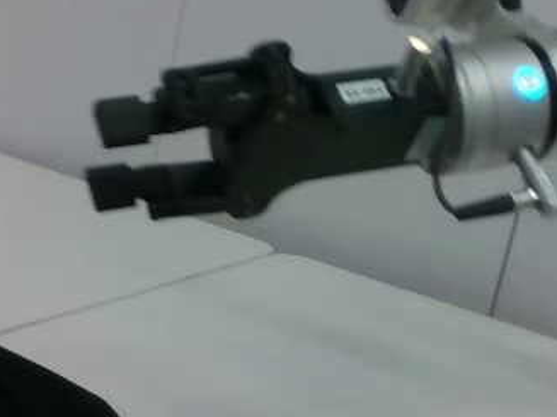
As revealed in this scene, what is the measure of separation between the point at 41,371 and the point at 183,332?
148mm

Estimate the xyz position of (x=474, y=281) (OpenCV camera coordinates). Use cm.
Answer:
(17.7, 6.6, 94.2)

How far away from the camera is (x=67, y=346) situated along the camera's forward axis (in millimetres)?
632

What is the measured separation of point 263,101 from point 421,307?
483mm

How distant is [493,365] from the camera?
0.78 metres

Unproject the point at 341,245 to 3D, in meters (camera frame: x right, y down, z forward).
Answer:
(0.060, 0.036, 0.986)

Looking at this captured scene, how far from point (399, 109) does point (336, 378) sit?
10.26 inches

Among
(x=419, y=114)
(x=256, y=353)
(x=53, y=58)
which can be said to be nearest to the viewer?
(x=419, y=114)

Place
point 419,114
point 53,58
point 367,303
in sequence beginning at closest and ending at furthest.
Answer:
point 419,114 < point 367,303 < point 53,58

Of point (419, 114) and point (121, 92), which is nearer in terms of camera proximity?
point (419, 114)

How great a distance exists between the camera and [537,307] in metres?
0.92

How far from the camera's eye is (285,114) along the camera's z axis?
45.1 cm

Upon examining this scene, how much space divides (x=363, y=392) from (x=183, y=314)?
148 mm

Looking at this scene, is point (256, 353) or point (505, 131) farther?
point (256, 353)

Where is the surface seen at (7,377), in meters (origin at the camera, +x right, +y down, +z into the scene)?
(-0.144, 0.090, 0.551)

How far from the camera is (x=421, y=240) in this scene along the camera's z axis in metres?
0.96

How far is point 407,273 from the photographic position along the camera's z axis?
963 millimetres

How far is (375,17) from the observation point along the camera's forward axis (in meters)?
0.94

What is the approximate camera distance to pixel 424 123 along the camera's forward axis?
0.48 meters

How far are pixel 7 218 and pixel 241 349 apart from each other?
0.28 metres

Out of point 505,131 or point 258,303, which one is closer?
point 505,131

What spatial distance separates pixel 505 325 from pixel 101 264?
0.35 meters

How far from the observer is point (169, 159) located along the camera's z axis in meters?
1.04
